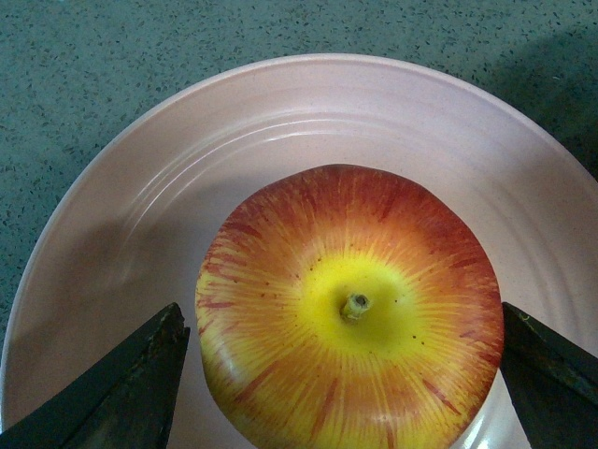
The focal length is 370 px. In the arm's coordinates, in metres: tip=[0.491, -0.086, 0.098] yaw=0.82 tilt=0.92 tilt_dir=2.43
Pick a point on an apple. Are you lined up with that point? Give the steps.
Apple: at (350, 310)
Spot straight below the gripper: (331, 308)
Gap right in the picture ≈ 0.002 m
Gap up in the picture ≈ -0.006 m
Picture right, in the arm's axes = (cos(yaw), sin(yaw)) = (cos(0.82), sin(0.82)) = (0.682, 0.731)
Picture up, in the arm's axes = (-sin(yaw), cos(yaw)) = (-0.731, 0.682)
Move = gap right × picture right + gap up × picture up = 0.002 × (0.682, 0.731) + (-0.006) × (-0.731, 0.682) = (0.006, -0.003) m
Target = tip + move = (0.491, -0.086) + (0.006, -0.003) = (0.497, -0.089) m
Length of the move = √(0.006² + (-0.003)²) = 0.007 m
Lined up (within 0.02 m)? 0.007 < 0.02, so yes
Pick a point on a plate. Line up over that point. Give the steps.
Plate: at (140, 214)
Spot straight below the gripper: (331, 308)
Gap right in the picture ≈ -0.069 m
Gap up in the picture ≈ 0.038 m
Picture right, in the arm's axes = (cos(yaw), sin(yaw)) = (cos(0.82), sin(0.82)) = (0.682, 0.731)
Picture up, in the arm's axes = (-sin(yaw), cos(yaw)) = (-0.731, 0.682)
Move = gap right × picture right + gap up × picture up = -0.069 × (0.682, 0.731) + 0.038 × (-0.731, 0.682) = (-0.075, -0.025) m
Target = tip + move = (0.491, -0.086) + (-0.075, -0.025) = (0.416, -0.111) m
Length of the move = √((-0.075)² + (-0.025)²) = 0.079 m
Lined up to begin with (within 0.02 m)? 0.079 ≥ 0.02, so no
